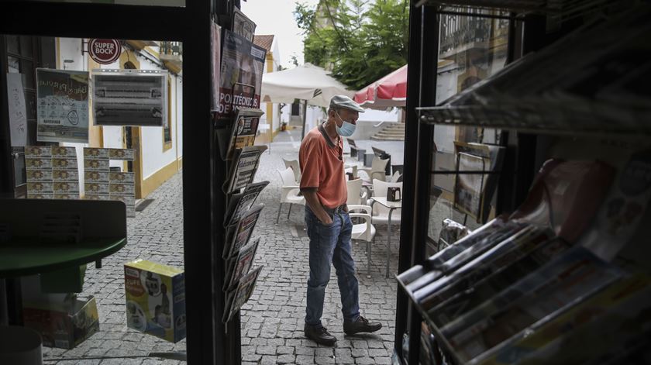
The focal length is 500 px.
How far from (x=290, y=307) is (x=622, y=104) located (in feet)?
13.7

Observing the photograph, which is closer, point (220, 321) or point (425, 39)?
point (425, 39)

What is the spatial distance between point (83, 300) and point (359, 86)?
7762 mm

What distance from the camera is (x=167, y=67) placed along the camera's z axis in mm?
2439

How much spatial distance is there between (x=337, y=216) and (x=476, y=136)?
187 cm

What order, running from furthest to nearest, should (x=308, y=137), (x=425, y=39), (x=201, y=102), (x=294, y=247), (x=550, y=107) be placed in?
1. (x=294, y=247)
2. (x=308, y=137)
3. (x=201, y=102)
4. (x=425, y=39)
5. (x=550, y=107)

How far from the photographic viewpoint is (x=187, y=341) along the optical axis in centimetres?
246

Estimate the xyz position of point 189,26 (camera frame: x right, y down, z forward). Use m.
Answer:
(-0.59, -0.68, 2.15)

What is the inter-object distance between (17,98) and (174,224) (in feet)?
3.11

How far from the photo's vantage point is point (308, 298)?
389 centimetres

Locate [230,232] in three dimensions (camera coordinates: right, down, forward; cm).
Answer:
(-48, 26, 252)

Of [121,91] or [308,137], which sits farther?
[308,137]

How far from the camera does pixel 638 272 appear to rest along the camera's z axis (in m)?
0.95

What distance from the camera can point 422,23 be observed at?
1763 mm

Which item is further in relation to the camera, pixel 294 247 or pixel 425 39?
pixel 294 247

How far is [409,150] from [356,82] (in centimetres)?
784

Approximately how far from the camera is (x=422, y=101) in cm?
192

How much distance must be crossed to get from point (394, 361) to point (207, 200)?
1115 mm

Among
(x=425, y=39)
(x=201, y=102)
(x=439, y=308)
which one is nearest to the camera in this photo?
(x=439, y=308)

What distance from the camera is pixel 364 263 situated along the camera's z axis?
595cm

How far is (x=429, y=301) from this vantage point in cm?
125

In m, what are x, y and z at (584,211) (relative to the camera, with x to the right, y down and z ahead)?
(0.62, 0.07, 1.19)

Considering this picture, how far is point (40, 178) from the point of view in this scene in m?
2.39
